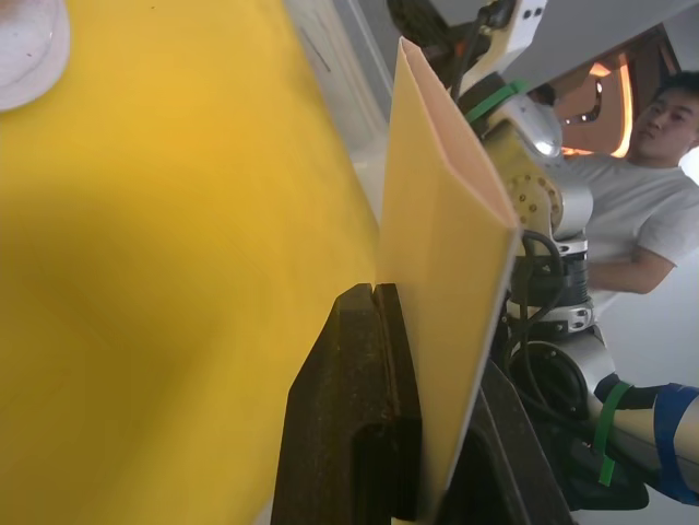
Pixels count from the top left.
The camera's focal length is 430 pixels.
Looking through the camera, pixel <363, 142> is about 17.3 inches away.
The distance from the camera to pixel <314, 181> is 12.1 inches.
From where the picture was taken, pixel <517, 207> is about 11.5 inches away.
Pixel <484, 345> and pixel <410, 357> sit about 0.8 inches from each other.
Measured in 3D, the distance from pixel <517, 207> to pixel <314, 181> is 5.6 inches.
